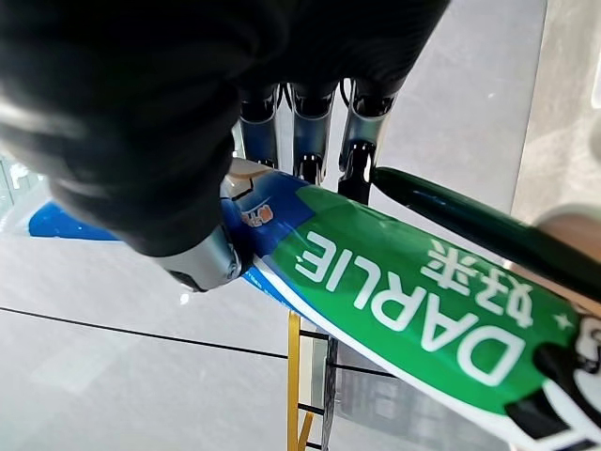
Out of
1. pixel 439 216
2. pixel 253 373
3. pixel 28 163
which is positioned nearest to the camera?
pixel 28 163

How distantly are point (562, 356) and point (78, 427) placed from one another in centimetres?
90.4

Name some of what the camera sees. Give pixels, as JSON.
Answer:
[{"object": "dark green brush handle", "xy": [470, 225]}]

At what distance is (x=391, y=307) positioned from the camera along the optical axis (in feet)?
0.298

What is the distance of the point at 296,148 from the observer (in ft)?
0.516

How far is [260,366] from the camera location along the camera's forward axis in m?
0.490

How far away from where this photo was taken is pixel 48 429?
2.392 feet

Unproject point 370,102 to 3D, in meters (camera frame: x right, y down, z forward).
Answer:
(0.035, -0.056, 0.119)

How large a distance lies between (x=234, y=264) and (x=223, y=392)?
0.501 m

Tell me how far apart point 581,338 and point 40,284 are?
751mm

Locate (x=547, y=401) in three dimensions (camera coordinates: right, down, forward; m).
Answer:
(0.064, 0.039, 0.071)

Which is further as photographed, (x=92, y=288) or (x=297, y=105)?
(x=92, y=288)

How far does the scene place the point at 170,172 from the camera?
5.9 centimetres

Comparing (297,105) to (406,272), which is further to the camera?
(297,105)

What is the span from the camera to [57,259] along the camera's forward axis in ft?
1.818

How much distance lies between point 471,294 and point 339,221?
4.7 centimetres

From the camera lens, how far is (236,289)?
1.526 feet

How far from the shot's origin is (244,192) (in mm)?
118
